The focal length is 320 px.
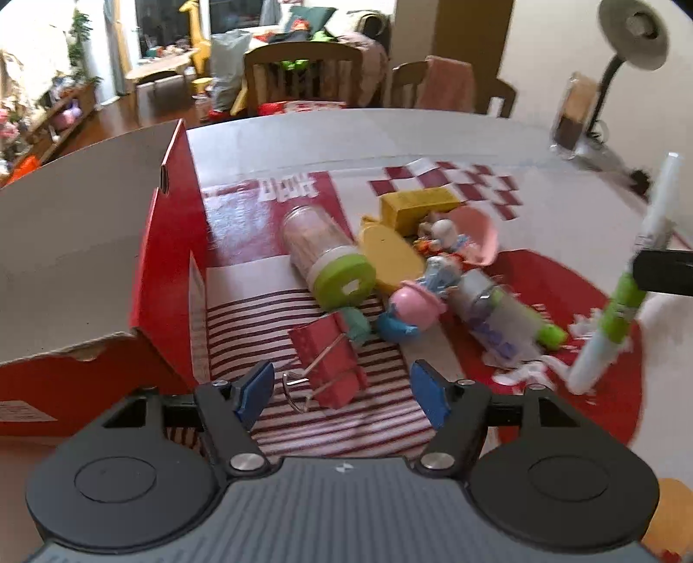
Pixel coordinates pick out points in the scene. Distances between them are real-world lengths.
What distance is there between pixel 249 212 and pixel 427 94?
816 millimetres

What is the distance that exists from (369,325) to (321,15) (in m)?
2.981

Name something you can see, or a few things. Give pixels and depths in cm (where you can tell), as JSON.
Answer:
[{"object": "pink bowl", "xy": [477, 234], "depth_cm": 27.8}, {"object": "pink toy", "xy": [418, 303], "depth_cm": 20.8}, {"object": "red binder clip", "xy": [334, 364]}, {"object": "yellow oval lid", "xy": [390, 256], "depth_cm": 25.1}, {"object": "green-capped tube", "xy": [503, 321], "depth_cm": 20.9}, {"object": "open red cardboard box", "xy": [169, 260], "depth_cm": 15.1}]

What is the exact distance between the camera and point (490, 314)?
0.210m

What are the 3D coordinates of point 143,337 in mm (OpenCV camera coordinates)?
(-71, 17, 100)

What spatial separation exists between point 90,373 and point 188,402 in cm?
5.8

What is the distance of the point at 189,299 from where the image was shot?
0.585ft

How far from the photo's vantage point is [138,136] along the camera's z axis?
219 millimetres

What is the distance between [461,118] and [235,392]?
60.7 centimetres

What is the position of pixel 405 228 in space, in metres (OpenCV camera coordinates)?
(0.054, -0.054, 0.278)

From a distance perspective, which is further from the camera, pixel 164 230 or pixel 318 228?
pixel 318 228

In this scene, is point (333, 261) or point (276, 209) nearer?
point (333, 261)

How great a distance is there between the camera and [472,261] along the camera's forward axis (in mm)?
262

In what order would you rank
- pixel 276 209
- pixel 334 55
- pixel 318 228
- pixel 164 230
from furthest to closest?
1. pixel 334 55
2. pixel 276 209
3. pixel 318 228
4. pixel 164 230

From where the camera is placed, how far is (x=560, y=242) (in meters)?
0.307

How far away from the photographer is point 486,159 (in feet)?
1.379

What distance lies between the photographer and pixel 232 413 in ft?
0.269

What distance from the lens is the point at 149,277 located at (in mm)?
116
